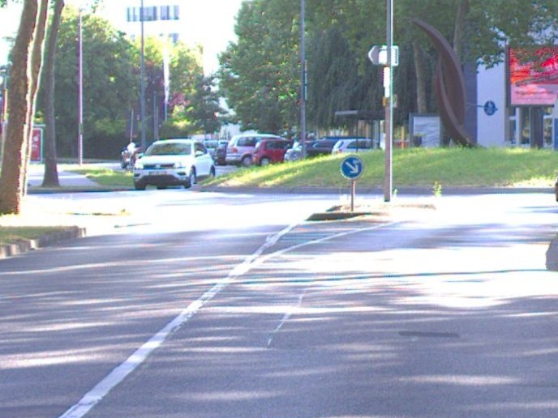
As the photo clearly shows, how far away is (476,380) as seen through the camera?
17.9 m

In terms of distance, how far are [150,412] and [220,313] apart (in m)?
8.47

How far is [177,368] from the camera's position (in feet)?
59.8

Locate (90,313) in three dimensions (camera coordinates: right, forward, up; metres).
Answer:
(-1.61, 23.93, -0.90)

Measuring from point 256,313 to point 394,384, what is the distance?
643 cm

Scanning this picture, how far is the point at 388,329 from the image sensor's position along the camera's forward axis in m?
22.0

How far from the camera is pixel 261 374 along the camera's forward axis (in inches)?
708

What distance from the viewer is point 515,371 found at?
1853 cm

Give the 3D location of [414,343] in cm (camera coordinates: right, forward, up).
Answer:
(102, 2090, -100)

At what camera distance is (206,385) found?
56.4 ft

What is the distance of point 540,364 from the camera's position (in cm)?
1906

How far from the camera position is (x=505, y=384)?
17.7m

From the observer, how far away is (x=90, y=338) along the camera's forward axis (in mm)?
20871

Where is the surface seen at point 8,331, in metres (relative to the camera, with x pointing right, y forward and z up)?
(-2.11, 21.93, -0.96)
